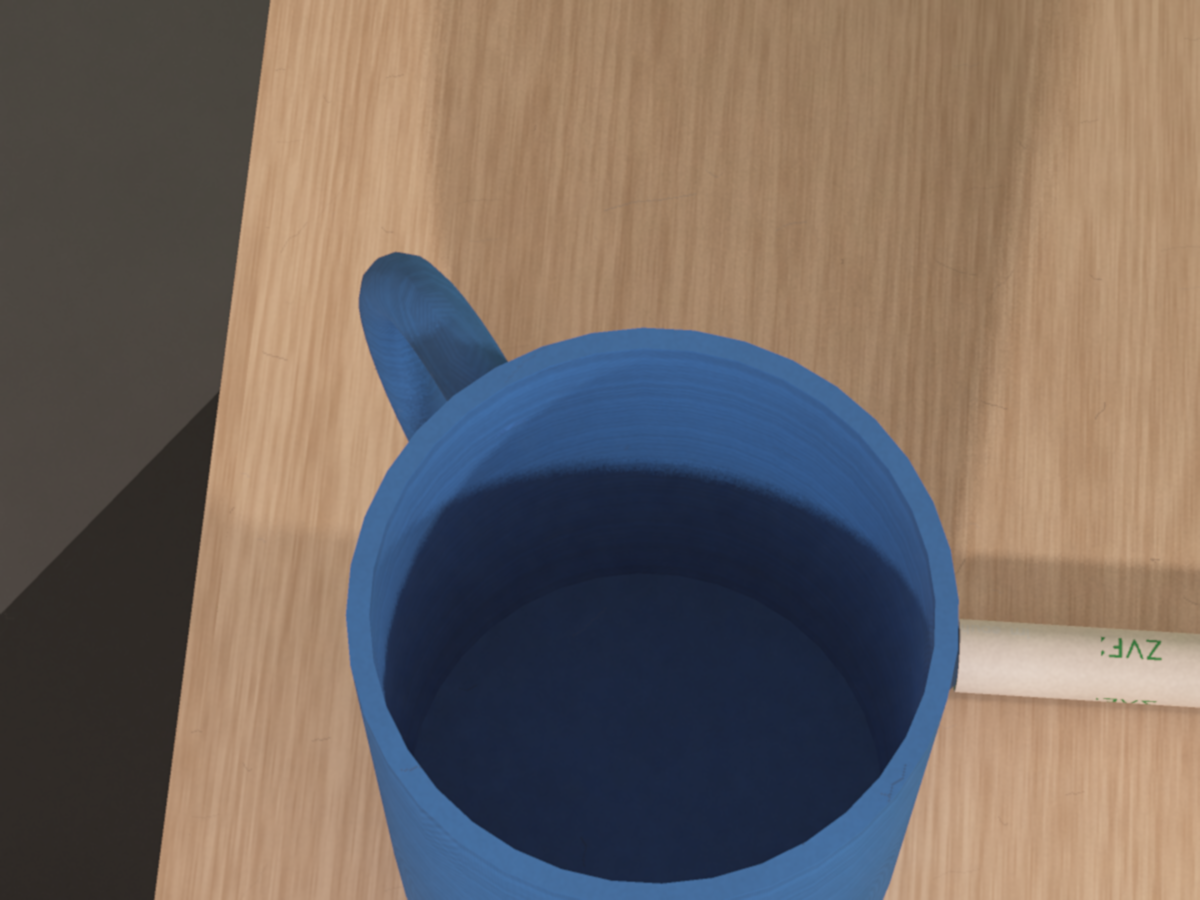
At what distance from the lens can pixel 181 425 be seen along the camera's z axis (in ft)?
2.636

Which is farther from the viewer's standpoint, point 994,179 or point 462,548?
point 994,179

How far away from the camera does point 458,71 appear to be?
552 millimetres

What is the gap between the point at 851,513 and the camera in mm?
452

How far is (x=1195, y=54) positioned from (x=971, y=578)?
0.337 ft

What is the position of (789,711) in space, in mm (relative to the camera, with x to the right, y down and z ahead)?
(29, 40, 505)

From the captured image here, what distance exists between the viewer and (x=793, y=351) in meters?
0.532

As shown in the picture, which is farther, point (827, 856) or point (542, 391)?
point (542, 391)

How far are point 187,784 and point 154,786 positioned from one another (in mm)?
268

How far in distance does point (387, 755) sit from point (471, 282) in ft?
0.464

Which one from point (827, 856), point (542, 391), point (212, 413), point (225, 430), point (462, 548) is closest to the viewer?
point (827, 856)

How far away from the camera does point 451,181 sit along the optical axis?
1.785 ft

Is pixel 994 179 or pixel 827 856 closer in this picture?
pixel 827 856

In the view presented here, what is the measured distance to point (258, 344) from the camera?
20.99 inches

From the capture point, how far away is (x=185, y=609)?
78.5 cm

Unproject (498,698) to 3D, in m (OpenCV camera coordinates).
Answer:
(-0.016, 0.038, 0.506)

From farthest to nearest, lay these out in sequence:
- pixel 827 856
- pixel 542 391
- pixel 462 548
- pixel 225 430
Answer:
pixel 225 430 > pixel 462 548 > pixel 542 391 > pixel 827 856

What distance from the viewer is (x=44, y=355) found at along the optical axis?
0.811m

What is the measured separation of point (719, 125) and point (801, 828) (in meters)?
0.123

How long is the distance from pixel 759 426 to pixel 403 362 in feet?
0.206

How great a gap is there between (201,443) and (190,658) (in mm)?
292

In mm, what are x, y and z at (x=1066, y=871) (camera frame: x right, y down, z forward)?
(71, 64, 500)

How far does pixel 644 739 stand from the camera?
19.83 inches
